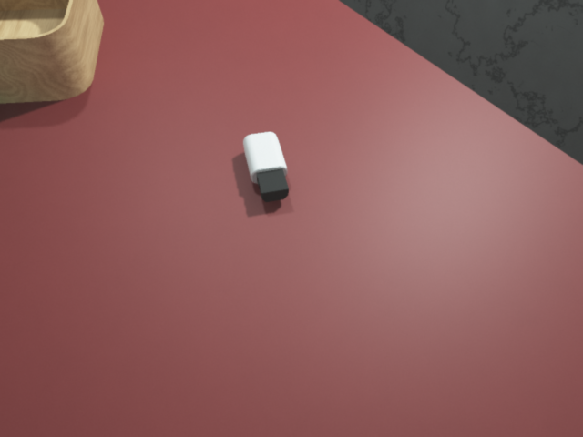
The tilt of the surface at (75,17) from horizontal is 90°.
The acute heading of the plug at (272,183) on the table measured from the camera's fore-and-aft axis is 18°.
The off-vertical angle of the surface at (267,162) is 89°.
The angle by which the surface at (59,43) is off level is 90°.
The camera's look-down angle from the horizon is 55°.
